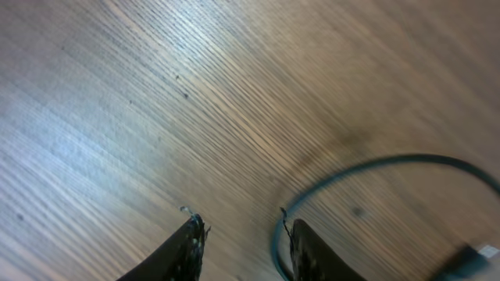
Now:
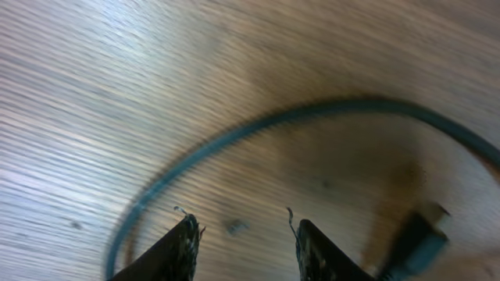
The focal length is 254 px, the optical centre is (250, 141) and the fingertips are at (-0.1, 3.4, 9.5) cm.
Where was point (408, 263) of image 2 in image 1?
[459, 270]
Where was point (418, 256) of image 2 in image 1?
[467, 266]
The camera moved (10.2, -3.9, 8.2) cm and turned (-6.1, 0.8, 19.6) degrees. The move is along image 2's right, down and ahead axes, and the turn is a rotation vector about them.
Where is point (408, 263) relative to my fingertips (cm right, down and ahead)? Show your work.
Same point in image 1: (459, 270)
Lens distortion: small
With the camera's turn undone = (459, 270) rotated by (6.1, -0.8, -19.6) degrees = (472, 165)
Disparity in y = 165 - 263 = -98 px
Pixels from centre = 165 - 141 = 24 px
Depth = (focal length * move down - pixels from centre * move ahead) / disparity = (254 * (-3.9) - 24 * 8.2) / (-98) = (-990.6 - 196.8) / (-98) = -1187.4 / (-98) = 12.1 cm
Right of the camera = (x - centre x) * depth / focal length = (408 - 250) * 12.1 / 254 = 7.5 cm
Down from the camera = (y - centre y) * depth / focal length = (263 - 141) * 12.1 / 254 = 5.8 cm
Offset = (right, down, depth) - fingertips = (7.5, 5.8, 12.1) - (-0.1, 3.4, 9.5) = (7.6, 2.4, 2.6) cm
If I closed now, would that point be between the fingertips? no
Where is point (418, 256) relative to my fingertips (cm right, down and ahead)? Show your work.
Same point in image 1: (467, 266)
Lens distortion: small
With the camera's turn undone = (467, 266) rotated by (6.1, -0.8, -19.6) degrees = (478, 159)
Disparity in y = 159 - 256 = -97 px
Pixels from centre = 159 - 141 = 18 px
Depth = (focal length * move down - pixels from centre * move ahead) / disparity = (254 * (-3.9) - 18 * 8.2) / (-97) = (-990.6 - 147.6) / (-97) = -1138.2 / (-97) = 11.7 cm
Right of the camera = (x - centre x) * depth / focal length = (418 - 250) * 11.7 / 254 = 7.7 cm
Down from the camera = (y - centre y) * depth / focal length = (256 - 141) * 11.7 / 254 = 5.3 cm
Offset = (right, down, depth) - fingertips = (7.7, 5.3, 11.7) - (-0.1, 3.4, 9.5) = (7.8, 1.9, 2.2) cm
If I closed now, would that point be between the fingertips? no
